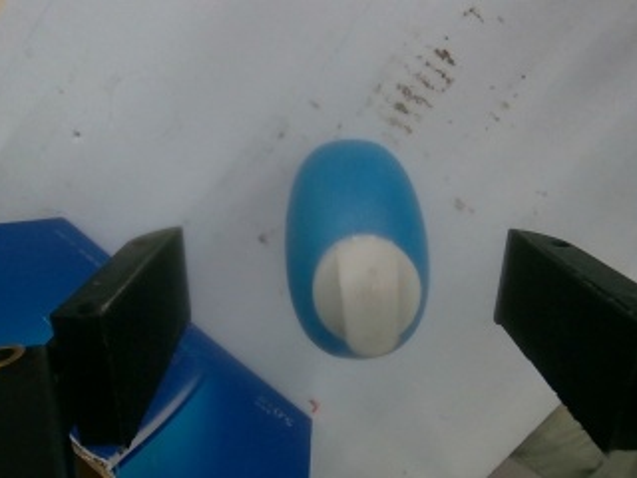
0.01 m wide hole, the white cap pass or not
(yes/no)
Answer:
No.
